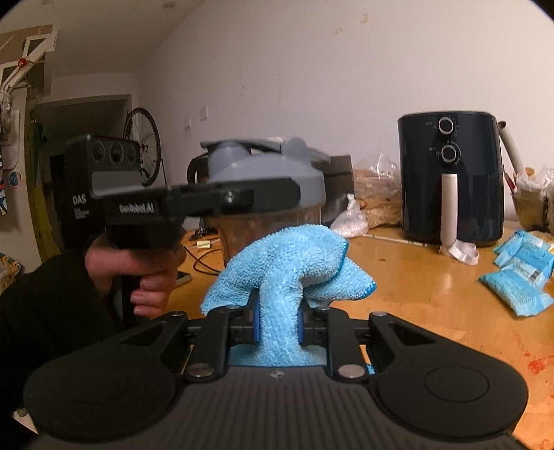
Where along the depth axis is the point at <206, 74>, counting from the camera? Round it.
~145 cm
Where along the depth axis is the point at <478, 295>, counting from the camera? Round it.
~27 cm
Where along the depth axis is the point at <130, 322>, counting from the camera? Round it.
~21 cm
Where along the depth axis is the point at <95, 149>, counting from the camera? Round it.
~16 cm
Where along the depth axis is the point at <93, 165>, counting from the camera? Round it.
~16 cm
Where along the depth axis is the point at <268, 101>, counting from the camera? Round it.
~119 cm
